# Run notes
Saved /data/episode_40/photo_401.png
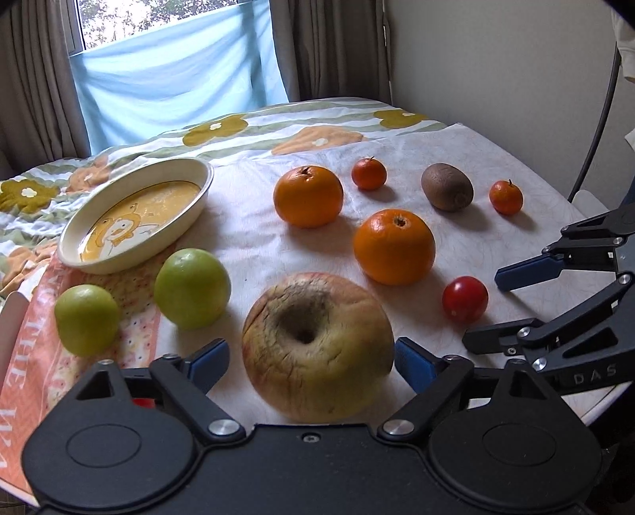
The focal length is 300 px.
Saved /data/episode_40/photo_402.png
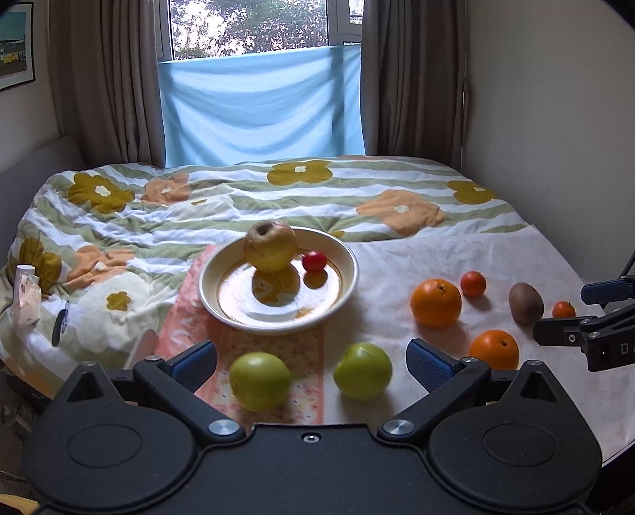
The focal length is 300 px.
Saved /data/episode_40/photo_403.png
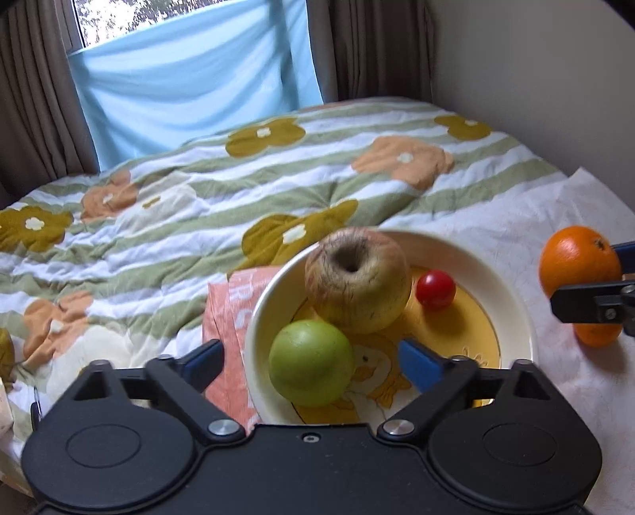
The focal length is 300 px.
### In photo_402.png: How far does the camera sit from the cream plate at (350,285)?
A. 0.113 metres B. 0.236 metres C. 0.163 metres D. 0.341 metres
D.

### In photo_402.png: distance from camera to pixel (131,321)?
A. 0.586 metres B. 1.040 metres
A.

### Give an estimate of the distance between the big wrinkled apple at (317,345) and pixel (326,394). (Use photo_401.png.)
0.020 metres.

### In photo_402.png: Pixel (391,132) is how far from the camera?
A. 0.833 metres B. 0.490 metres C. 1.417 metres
C.

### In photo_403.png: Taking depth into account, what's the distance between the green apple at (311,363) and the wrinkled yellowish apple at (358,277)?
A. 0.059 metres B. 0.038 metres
A.

